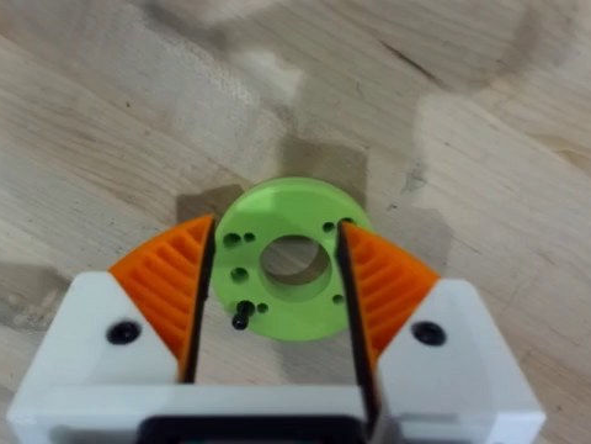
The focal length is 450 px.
1. In the actual world, the spot at pixel 537,96 is how far from the tiny dark screw located at 238,320, in cm? Number only.
18.4
2. Estimate the distance between the camera and the spot at pixel 537,96. Answer in cm. Number only.
22.3
3. Depth of the spot at pixel 315,147 from the viewer, in cm? Number only.
23.0
4. Would the spot at pixel 469,59 be farther from the viewpoint than the spot at pixel 73,264? (Y/N)
N
